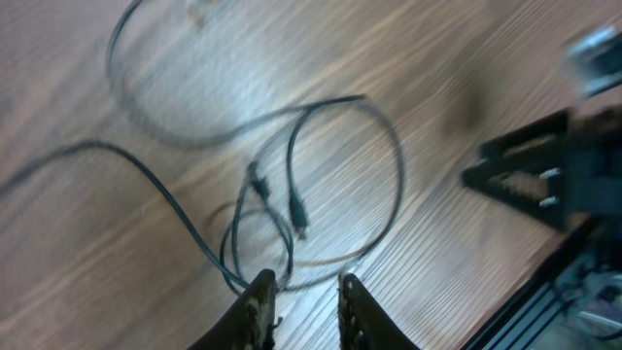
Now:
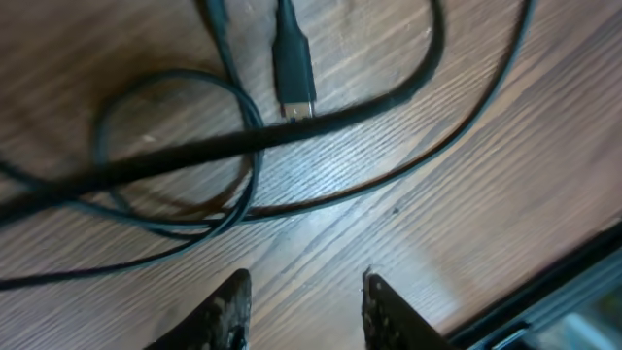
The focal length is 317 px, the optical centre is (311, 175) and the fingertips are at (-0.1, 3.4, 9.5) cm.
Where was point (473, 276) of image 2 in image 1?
[433, 327]
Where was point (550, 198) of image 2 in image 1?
[466, 267]
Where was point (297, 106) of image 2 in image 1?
[303, 227]
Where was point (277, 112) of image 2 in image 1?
[294, 230]
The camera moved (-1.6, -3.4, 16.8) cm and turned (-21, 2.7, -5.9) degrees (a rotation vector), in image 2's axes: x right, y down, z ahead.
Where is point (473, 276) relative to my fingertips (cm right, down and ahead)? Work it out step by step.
Match in image 1: (433, 327)
Lens distortion: small
Without the rotation = (433, 327) rotated by (21, -2.7, 5.9) degrees = (396, 209)
Shift in x = 396 - 473 = -77 px
Pixels from centre = 396 - 311 = 85 px
Depth = (focal length * move right - pixels from centre * move ahead) / shift = (317 * (-1.6) - 85 * 16.8) / (-77) = (-507.2 - 1428) / (-77) = -1935.2 / (-77) = 25.1 cm
Right of the camera = (x - centre x) * depth / focal length = (473 - 311) * 25.1 / 317 = 12.8 cm
Down from the camera = (y - centre y) * depth / focal length = (276 - 175) * 25.1 / 317 = 8.0 cm
Offset = (right, down, depth) - fingertips = (12.8, 8.0, 25.1) - (-0.1, 3.4, 9.5) = (12.9, 4.6, 15.6) cm
Would closing now pinch that exact spot? no
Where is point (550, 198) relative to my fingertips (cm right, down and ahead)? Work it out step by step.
Match in image 1: (466, 267)
Lens distortion: small
Without the rotation = (466, 267) rotated by (21, -2.7, 5.9) degrees = (438, 161)
Shift in x = 438 - 550 = -112 px
Pixels from centre = 438 - 311 = 127 px
Depth = (focal length * move right - pixels from centre * move ahead) / shift = (317 * (-1.6) - 127 * 16.8) / (-112) = (-507.2 - 2133.6) / (-112) = -2640.8 / (-112) = 23.6 cm
Right of the camera ≈ 18.0 cm
Down from the camera ≈ 1.7 cm
Offset = (right, down, depth) - fingertips = (18.0, 1.7, 23.6) - (-0.1, 3.4, 9.5) = (18.1, -1.7, 14.1) cm
Would closing now pinch that exact spot? no
